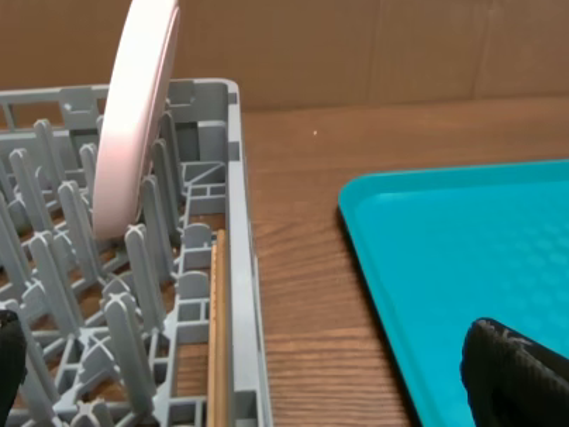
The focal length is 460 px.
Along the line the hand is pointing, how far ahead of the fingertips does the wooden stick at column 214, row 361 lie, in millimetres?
107 mm
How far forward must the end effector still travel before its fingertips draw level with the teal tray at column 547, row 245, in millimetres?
223 mm
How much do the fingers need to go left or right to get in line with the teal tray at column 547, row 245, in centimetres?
23.4 cm right
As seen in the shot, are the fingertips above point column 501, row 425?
Yep
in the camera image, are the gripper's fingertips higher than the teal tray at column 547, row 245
Nope
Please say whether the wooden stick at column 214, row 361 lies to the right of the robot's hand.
Nope
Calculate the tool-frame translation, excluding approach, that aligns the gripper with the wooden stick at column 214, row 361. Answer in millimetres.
17 mm left / 127 mm down
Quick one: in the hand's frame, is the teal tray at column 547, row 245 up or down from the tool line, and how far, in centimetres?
13.3 cm down
